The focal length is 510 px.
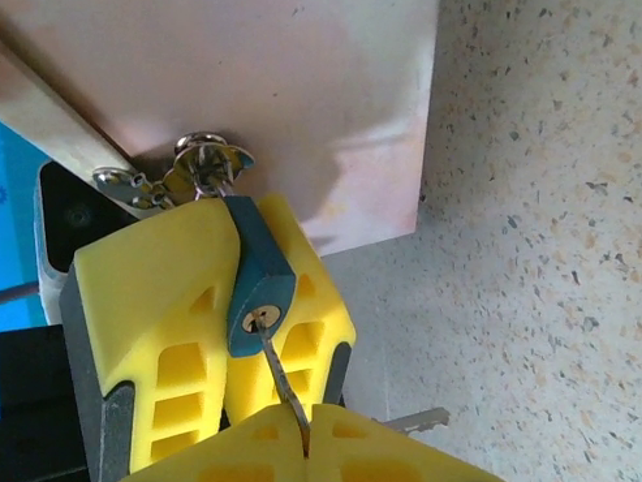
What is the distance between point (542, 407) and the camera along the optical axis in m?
0.162

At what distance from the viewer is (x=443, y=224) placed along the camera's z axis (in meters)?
0.210

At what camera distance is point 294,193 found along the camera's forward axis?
14.5 cm

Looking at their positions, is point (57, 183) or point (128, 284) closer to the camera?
point (128, 284)

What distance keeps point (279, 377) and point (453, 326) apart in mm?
145

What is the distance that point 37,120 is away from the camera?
8.7 centimetres

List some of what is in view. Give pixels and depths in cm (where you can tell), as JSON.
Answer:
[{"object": "pink tin", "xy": [246, 43], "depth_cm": 8.7}, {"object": "padlock", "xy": [255, 272], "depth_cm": 9.2}, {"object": "key", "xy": [289, 392]}]

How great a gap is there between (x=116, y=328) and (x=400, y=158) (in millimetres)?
90

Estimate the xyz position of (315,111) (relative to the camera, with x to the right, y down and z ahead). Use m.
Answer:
(-0.001, -0.028, 0.112)

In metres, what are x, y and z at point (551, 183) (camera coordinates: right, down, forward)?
(0.059, -0.015, 0.133)

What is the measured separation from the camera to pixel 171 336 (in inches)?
3.63

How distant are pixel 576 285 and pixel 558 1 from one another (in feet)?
0.224

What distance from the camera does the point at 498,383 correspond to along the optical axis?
0.190 meters

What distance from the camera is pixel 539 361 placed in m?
0.158

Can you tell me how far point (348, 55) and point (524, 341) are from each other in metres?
0.112

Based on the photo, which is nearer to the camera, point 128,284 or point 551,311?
point 128,284

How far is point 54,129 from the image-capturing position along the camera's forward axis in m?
0.091

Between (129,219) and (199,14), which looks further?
(129,219)
